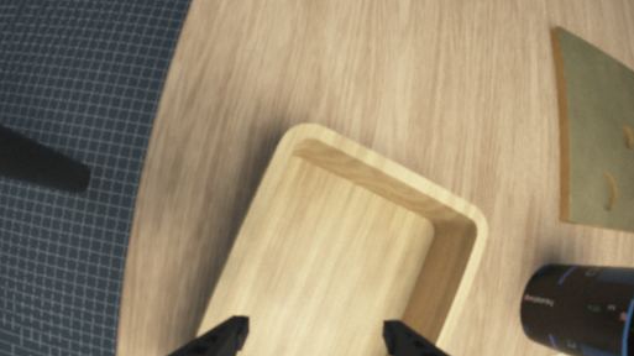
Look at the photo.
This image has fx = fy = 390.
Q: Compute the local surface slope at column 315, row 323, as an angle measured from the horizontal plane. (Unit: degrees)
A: 0 degrees.
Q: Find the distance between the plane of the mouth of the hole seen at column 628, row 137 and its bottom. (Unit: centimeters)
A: 0.6 centimeters.
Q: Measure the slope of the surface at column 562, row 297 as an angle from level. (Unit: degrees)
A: 88 degrees.
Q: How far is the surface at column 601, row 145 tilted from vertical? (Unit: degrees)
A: 90 degrees.
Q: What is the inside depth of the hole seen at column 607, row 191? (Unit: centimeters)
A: 0.4 centimeters.
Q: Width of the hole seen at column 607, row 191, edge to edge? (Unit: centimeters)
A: 3.7 centimeters.
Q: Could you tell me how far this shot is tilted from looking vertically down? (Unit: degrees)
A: 15 degrees.
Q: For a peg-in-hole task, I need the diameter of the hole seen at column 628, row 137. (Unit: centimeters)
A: 2.7 centimeters.
